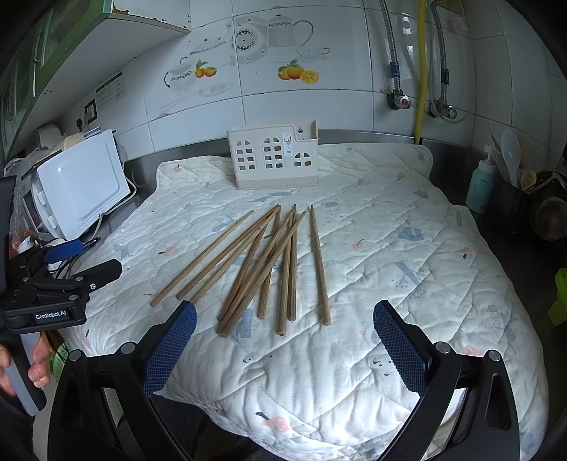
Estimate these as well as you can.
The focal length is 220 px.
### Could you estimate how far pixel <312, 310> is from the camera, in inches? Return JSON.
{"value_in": 8.7}

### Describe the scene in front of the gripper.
A white quilted cloth with a faint printed pattern covers a kitchen counter, and a bunch of brown wooden sticks lies loosely spread on it. A white basket with holes in it stands behind the sticks, near a tiled wall with metal pipes and a yellow one. More kitchen items sit at the sides, including a pump bottle and utensils on the right.

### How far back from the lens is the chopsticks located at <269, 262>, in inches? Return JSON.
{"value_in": 10.7}

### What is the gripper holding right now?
Nothing, it's empty.

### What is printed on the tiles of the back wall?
The white tiles have pictures of orange and yellow fruit with green leaves, along with grey drawings of kitchenware.

